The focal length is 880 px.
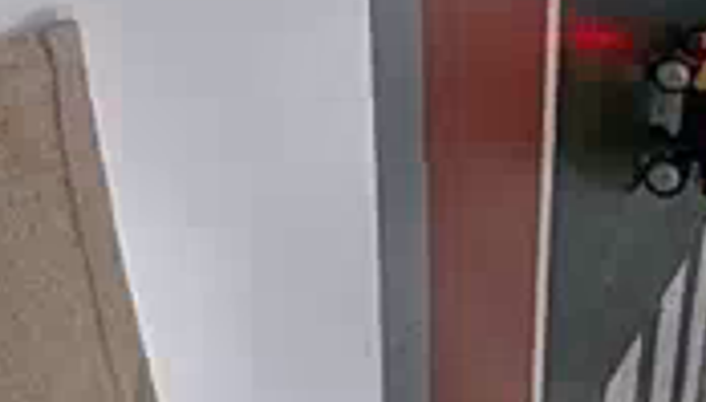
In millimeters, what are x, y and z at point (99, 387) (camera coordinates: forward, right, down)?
(295, -87, 64)

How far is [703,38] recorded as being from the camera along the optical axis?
4.114 m

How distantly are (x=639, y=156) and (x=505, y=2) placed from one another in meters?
1.971

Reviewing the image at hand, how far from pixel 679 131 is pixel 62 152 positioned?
4.533 meters

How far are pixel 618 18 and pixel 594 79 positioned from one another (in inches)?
12.18

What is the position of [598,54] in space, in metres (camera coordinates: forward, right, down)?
(3.505, 0.940, -0.568)

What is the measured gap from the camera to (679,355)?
5895 mm

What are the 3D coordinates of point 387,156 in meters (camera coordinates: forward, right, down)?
(2.178, 0.078, -0.110)

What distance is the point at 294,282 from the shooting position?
39.3cm

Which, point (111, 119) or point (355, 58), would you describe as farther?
point (355, 58)

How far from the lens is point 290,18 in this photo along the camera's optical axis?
0.354m

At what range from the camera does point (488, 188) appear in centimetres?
278.7

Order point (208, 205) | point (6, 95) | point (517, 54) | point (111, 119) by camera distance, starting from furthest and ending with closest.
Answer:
point (517, 54) → point (208, 205) → point (111, 119) → point (6, 95)

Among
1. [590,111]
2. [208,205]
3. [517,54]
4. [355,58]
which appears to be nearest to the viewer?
[208,205]

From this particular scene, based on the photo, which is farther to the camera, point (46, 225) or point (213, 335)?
point (213, 335)

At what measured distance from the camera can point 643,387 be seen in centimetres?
516.4

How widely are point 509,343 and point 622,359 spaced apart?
1707 mm

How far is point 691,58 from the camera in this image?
4.046 meters

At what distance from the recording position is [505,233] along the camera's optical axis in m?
2.972

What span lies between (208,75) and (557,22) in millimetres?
2865

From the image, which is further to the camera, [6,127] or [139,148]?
[139,148]

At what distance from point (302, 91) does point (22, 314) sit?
157mm

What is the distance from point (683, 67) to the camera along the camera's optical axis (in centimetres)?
403.5
